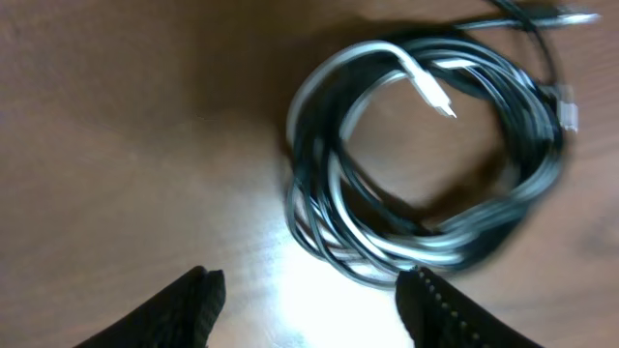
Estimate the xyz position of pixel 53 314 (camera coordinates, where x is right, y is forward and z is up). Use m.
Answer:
(-0.141, 0.170, -0.077)

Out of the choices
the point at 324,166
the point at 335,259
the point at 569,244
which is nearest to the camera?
the point at 324,166

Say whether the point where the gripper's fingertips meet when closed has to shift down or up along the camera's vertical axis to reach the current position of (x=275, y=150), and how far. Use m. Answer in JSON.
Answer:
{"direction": "up", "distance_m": 0.046}

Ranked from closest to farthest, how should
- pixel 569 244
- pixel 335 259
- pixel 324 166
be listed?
1. pixel 324 166
2. pixel 335 259
3. pixel 569 244

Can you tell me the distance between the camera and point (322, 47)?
157mm

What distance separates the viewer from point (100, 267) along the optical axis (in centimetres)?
16.7

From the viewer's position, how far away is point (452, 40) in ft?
0.477

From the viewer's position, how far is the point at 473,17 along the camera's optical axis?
160 millimetres

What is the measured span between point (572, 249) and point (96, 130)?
10.92 inches

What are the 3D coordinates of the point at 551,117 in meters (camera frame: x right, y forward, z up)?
(0.119, 0.154, 0.028)

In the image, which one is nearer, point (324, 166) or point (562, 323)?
point (324, 166)

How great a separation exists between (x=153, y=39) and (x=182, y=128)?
44 millimetres

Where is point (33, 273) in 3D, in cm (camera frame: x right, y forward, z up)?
(-14.7, 16.4, -5.2)

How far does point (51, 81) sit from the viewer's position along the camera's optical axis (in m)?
0.149

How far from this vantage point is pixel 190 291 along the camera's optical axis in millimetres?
82

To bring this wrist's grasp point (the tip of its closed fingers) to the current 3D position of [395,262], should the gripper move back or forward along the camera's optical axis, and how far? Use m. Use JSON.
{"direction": "forward", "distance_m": 0.055}

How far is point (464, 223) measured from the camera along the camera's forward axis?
0.164 m

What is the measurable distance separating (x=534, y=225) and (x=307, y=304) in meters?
0.143

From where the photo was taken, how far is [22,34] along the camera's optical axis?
144 millimetres

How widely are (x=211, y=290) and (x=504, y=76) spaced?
6.28 inches

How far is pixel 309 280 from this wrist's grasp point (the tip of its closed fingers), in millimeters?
88

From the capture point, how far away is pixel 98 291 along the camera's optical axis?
6.67 inches

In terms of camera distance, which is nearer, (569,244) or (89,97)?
(89,97)

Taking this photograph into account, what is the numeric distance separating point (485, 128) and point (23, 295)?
265 mm

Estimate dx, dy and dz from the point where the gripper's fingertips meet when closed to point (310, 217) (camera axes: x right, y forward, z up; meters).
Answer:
(0.000, 0.059, 0.012)

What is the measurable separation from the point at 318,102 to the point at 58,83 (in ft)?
0.411
